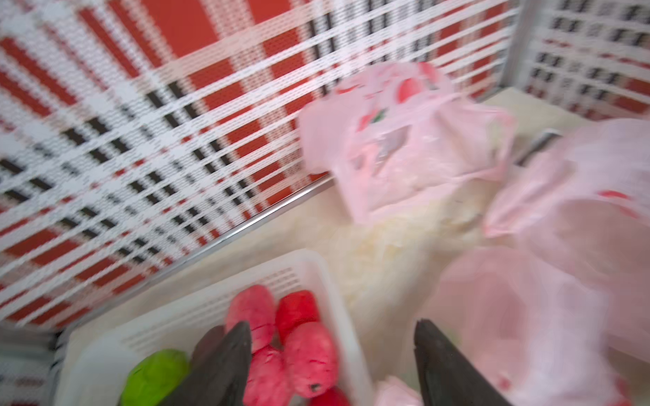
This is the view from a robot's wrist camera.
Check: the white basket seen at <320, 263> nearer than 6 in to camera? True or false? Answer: False.
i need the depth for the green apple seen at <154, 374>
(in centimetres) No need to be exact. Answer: Around 27 cm.
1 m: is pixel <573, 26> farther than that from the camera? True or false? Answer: False.
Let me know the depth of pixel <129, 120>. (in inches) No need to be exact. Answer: Around 13 in.
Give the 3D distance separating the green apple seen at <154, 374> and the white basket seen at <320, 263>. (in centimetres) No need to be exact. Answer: Around 22 cm.
